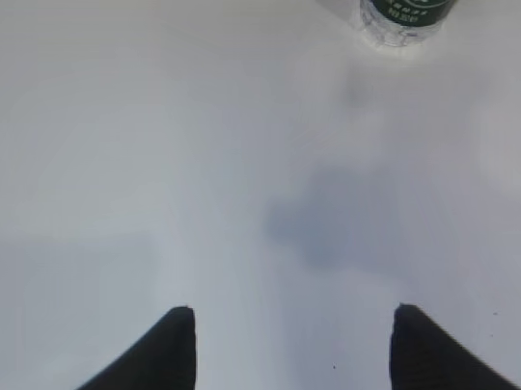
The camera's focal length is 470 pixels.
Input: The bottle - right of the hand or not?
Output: yes
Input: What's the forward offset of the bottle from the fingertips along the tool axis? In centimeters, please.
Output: 22.6cm
